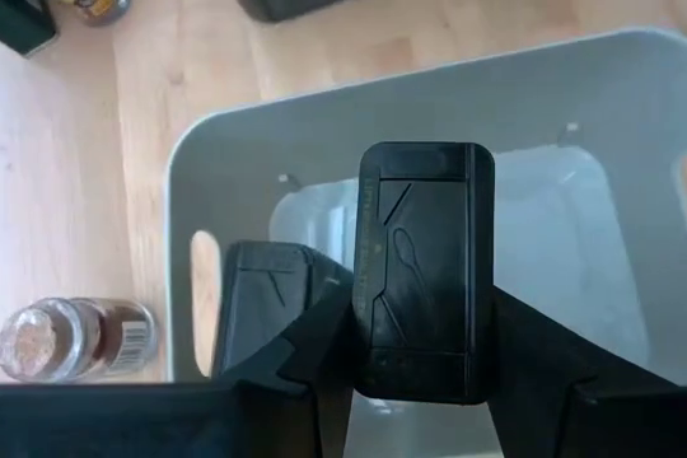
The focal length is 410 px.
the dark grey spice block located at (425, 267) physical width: 2.9 centimetres
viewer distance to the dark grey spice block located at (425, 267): 8.6 centimetres
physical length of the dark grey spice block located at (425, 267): 5.4 centimetres
